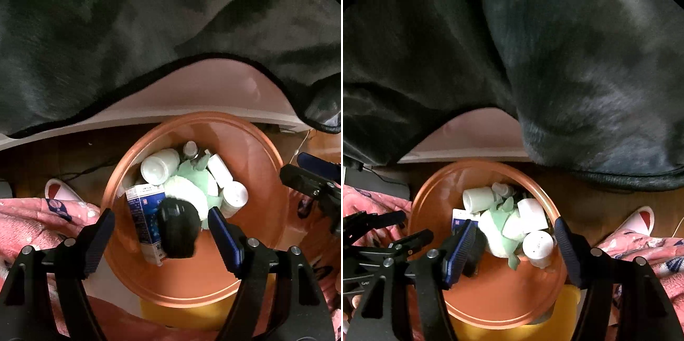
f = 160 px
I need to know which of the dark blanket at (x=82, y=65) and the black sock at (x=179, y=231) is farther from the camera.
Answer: The black sock
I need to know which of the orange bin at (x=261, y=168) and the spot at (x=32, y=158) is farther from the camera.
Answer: The spot at (x=32, y=158)
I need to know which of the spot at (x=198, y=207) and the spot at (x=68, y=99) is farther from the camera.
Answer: The spot at (x=198, y=207)
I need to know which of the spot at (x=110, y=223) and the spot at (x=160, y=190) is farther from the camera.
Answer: The spot at (x=160, y=190)
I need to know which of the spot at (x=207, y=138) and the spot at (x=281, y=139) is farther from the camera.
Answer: The spot at (x=281, y=139)
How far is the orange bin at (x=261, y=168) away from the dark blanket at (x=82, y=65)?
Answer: About 23.5 cm
